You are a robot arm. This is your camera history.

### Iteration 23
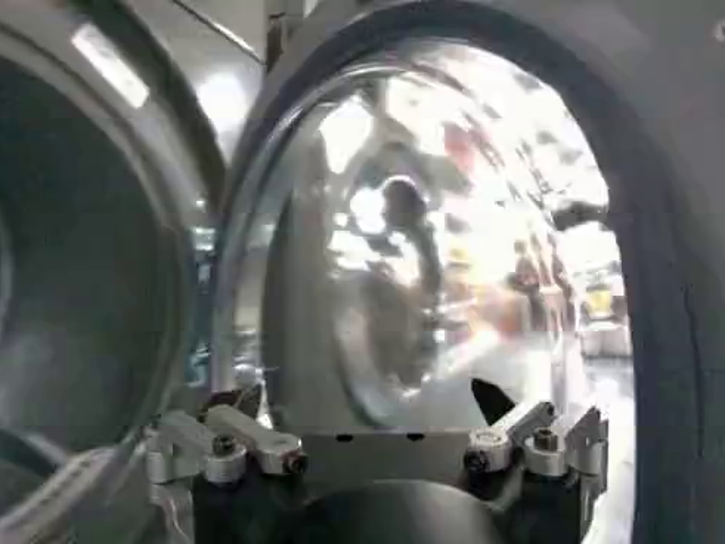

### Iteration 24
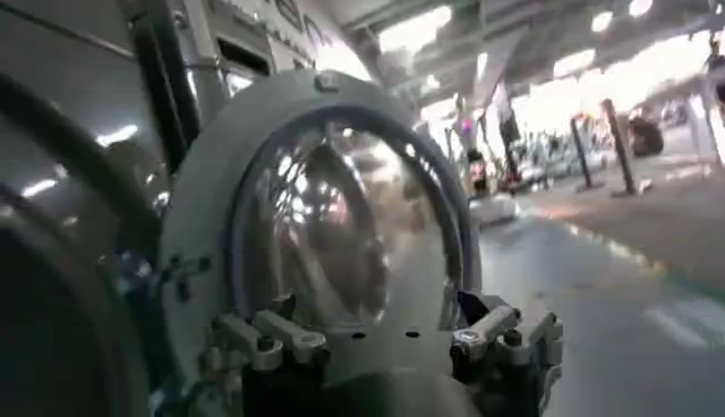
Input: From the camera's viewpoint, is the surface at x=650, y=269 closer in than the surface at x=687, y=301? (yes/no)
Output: no
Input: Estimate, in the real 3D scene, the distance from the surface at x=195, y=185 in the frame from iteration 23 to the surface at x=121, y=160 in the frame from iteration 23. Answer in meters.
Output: 0.078 m
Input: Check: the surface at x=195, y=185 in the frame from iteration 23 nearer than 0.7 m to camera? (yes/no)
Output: yes
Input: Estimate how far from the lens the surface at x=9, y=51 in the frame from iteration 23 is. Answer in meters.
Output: 0.358 m
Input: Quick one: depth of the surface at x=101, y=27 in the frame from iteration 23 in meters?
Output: 0.406 m
